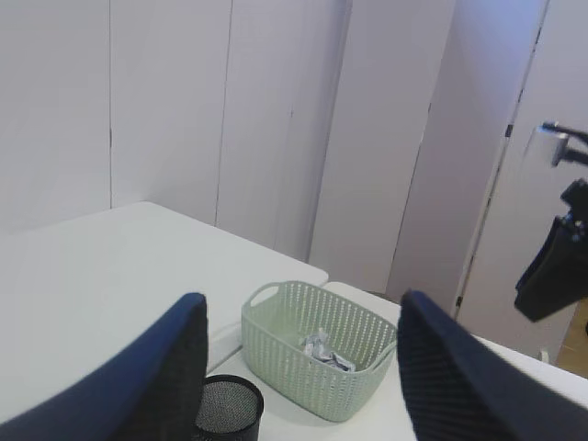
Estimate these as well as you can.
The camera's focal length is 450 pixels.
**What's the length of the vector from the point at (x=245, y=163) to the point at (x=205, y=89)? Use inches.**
Approximately 14.2 in

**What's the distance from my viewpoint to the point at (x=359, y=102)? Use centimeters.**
Approximately 202.1 cm

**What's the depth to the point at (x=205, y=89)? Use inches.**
Approximately 54.7 in

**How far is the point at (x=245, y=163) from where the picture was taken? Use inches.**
Approximately 66.0 in

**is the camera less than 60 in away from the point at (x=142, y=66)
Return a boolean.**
True

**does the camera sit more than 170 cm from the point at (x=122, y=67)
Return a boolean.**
False

